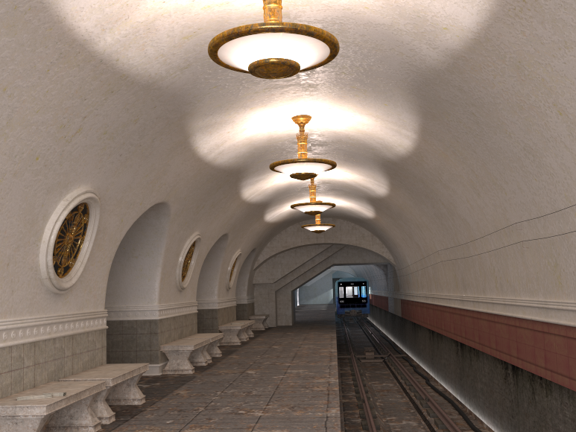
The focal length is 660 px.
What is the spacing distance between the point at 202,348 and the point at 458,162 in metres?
6.50

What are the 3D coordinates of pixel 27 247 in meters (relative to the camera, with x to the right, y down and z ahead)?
(-2.59, 0.31, 6.55)

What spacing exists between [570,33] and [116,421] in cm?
602

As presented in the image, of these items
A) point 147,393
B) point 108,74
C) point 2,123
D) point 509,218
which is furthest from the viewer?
point 147,393

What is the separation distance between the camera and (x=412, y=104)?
26.7 feet

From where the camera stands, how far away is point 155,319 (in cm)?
1162

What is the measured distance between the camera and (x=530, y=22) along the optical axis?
486cm

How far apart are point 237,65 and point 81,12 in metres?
1.23

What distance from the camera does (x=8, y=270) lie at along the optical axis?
6.25 meters

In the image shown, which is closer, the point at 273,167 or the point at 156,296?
the point at 273,167

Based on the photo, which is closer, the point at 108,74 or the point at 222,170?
the point at 108,74

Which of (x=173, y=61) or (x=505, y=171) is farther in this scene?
(x=505, y=171)

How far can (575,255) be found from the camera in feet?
21.6

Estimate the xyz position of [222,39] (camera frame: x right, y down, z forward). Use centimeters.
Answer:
(-47, -127, 477)

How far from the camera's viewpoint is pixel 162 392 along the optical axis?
955cm

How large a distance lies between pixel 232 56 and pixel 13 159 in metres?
2.21

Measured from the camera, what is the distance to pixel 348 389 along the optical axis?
15872 mm

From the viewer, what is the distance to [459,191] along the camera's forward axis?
32.8 ft

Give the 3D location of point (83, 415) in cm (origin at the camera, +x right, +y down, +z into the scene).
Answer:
(-215, 210, 690)

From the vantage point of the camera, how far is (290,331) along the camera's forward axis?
2234cm

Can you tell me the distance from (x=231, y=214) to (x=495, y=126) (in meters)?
9.00

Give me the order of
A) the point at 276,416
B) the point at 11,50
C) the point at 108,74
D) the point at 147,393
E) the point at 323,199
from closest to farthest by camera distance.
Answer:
the point at 11,50
the point at 108,74
the point at 276,416
the point at 147,393
the point at 323,199

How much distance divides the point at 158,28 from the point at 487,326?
7.39 meters
